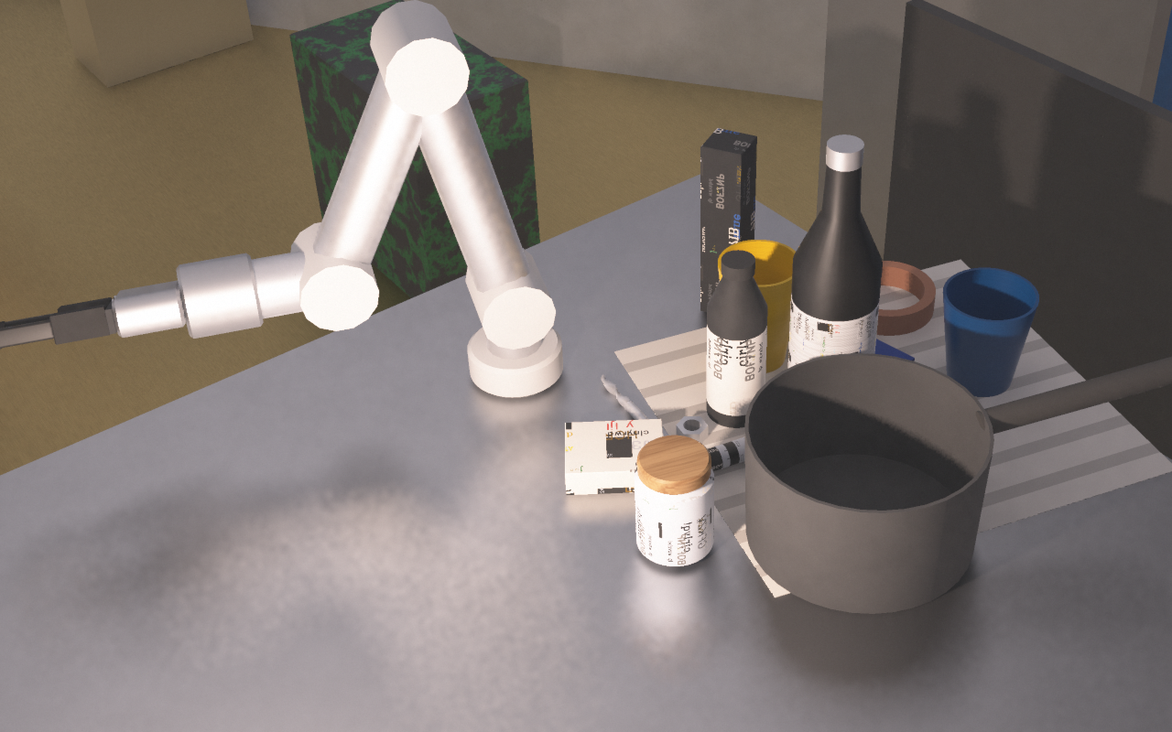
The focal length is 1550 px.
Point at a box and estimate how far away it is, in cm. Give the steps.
Pixel: (725, 200)
Opposite edges: (700, 220), (754, 220)
Size in pixels = 754 - 700 = 54 px
Real size ≈ 5.4 cm
Distance from the camera = focal length * real size / size in pixels = 1550 * 5.4 / 54 = 155.0 cm
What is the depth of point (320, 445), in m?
1.454
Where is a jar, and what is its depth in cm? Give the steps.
Pixel: (674, 500)
Opposite edges: (674, 435), (674, 565)
Size in pixels = 565 - 435 = 130 px
Real size ≈ 11.0 cm
Distance from the camera = focal length * real size / size in pixels = 1550 * 11.0 / 130 = 131.2 cm
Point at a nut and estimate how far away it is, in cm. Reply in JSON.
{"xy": [692, 428], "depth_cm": 144.4}
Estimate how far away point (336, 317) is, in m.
1.394
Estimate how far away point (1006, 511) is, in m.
1.342
